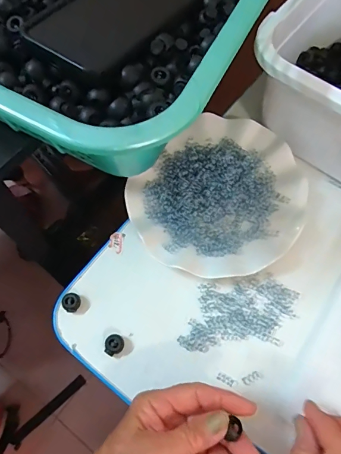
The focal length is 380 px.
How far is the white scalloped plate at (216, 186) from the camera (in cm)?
39.8
